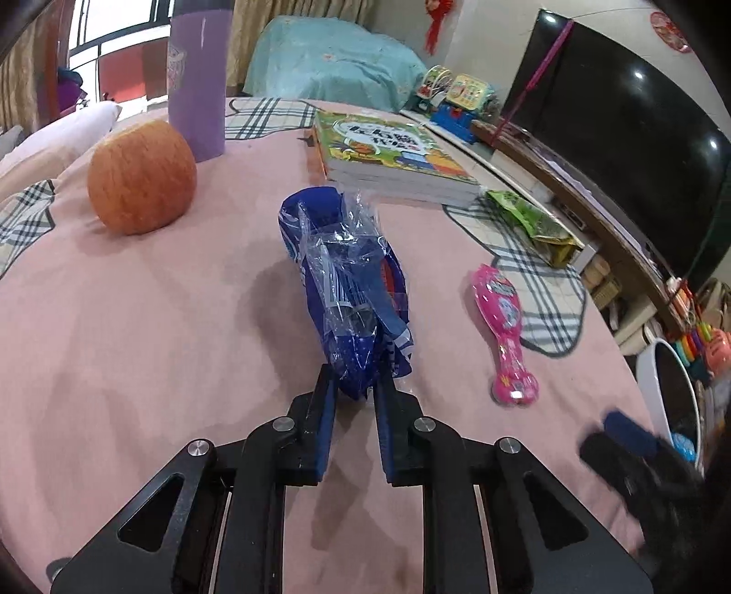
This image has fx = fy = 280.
Input: Let me check the distance from the surface at x=427, y=103 to the surface at x=551, y=375.
Output: 158.5 cm
Input: Distance from the pink toy brush located at x=507, y=329 to the surface at x=170, y=189?
Output: 24.5 cm
Input: Where in the image do you see the crumpled blue plastic wrapper, and how far from the camera (in centimeters)?
Output: x=346, y=270, 11.1 cm
Input: Does this frame include the apple? Reply YES or NO.
Output: YES
Input: Which one is closer to the lens, the surface at x=423, y=158 or the surface at x=261, y=378, in this image?
Output: the surface at x=261, y=378
